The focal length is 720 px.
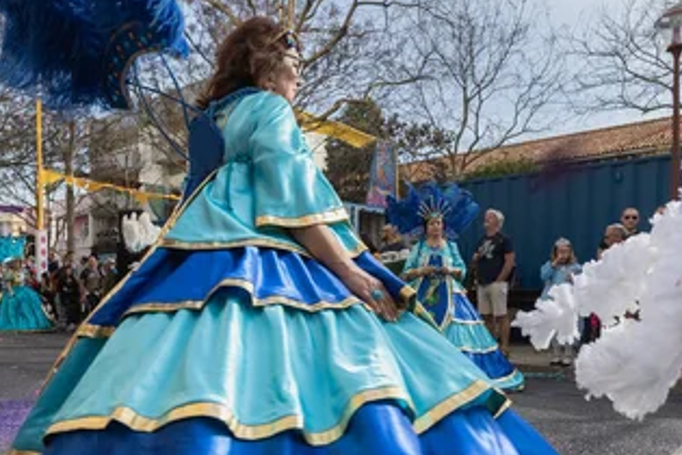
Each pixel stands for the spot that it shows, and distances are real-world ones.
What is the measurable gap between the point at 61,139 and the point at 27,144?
115 cm

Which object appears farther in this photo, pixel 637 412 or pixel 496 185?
pixel 496 185

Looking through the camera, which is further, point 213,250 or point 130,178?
point 130,178

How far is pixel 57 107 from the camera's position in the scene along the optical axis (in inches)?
106

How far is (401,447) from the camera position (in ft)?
4.79

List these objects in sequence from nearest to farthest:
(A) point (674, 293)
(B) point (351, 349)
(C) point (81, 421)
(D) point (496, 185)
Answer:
1. (C) point (81, 421)
2. (B) point (351, 349)
3. (A) point (674, 293)
4. (D) point (496, 185)

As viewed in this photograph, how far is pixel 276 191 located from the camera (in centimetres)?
200

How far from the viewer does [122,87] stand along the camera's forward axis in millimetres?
2574

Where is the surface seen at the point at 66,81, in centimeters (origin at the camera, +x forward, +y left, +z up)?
(262, 100, 53)

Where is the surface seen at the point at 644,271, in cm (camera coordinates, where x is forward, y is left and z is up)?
(246, -98, -15)

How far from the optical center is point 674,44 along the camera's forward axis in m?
9.87

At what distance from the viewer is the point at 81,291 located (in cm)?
1568

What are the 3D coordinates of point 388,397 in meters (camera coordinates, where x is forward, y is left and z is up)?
(1.53, -0.10, -0.36)

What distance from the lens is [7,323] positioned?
15.3 meters

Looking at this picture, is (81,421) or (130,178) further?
(130,178)

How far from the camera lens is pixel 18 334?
571 inches

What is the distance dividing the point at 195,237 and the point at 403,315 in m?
0.60

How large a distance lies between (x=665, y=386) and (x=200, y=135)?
162cm

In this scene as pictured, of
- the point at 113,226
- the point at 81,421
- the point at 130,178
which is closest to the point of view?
the point at 81,421

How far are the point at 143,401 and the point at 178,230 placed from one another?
1.98 ft

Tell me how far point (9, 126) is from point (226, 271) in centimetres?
2115

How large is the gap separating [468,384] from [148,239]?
40.4 feet

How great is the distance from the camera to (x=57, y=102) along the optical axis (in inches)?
105
